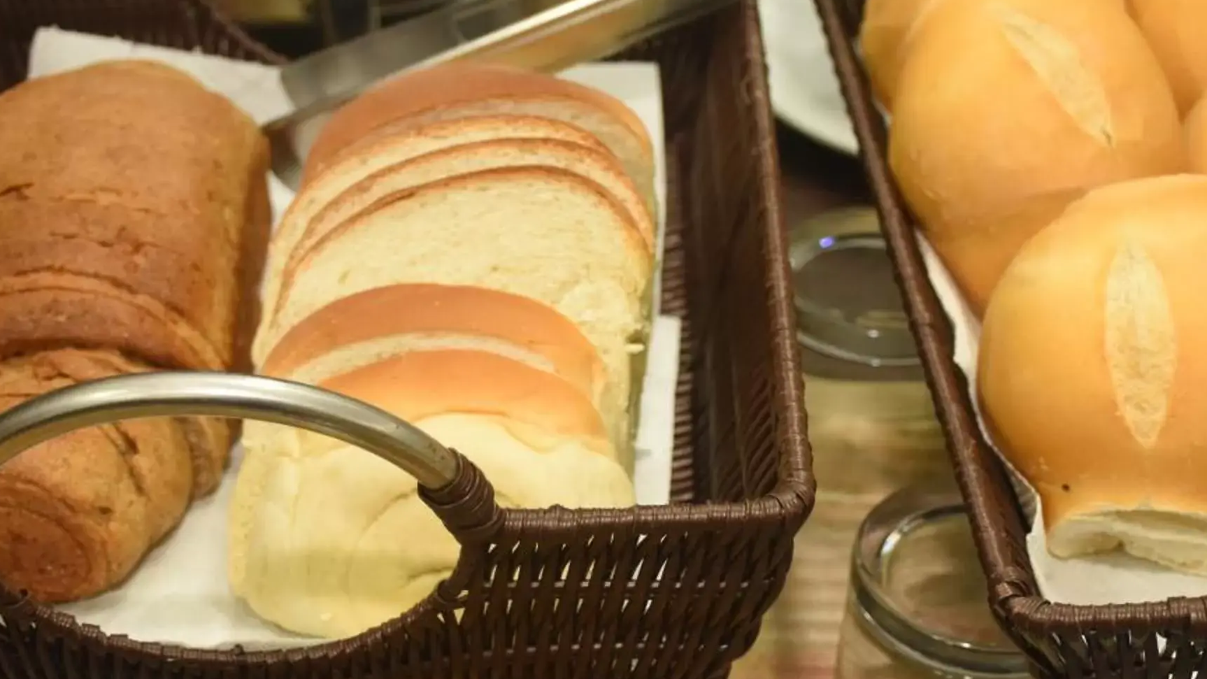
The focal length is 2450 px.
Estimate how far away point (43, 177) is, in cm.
79.8
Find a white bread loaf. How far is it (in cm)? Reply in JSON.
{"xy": [373, 509], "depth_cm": 69.2}
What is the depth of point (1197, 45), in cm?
84.2
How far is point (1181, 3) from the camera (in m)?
0.846
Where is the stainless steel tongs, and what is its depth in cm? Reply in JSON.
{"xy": [581, 4], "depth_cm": 86.6}
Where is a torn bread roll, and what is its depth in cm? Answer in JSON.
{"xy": [1158, 373], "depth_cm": 69.9}
